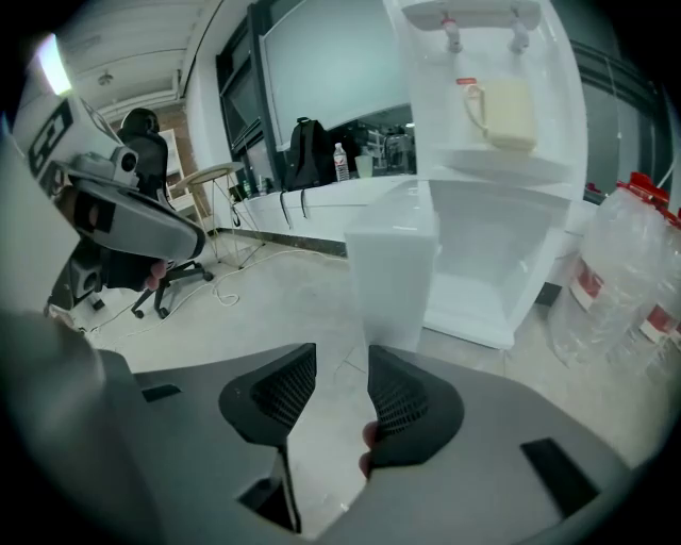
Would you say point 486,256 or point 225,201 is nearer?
point 486,256

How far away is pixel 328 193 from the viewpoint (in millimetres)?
736

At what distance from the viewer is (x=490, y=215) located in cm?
20.4

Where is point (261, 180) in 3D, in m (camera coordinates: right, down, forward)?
(-0.853, -0.899, 1.466)

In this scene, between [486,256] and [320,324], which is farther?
[320,324]

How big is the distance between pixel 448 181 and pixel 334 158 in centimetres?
79.6

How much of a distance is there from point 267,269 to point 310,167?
649 mm

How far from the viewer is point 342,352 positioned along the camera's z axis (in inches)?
16.14

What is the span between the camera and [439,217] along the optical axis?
0.264 meters

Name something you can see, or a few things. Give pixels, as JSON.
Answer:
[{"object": "tall white water dispenser", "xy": [490, 160]}, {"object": "cream cup", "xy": [505, 112]}]

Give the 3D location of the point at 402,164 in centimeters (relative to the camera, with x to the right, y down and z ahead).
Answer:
(26.2, -44.5, 61.2)

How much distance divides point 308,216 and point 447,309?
80.6cm

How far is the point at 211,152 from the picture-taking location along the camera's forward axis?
1.385m

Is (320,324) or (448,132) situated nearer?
(448,132)

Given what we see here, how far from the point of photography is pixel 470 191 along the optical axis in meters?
0.207

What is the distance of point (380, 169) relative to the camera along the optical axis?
79.7 centimetres

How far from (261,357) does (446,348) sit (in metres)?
0.433

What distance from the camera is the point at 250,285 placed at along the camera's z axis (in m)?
0.782
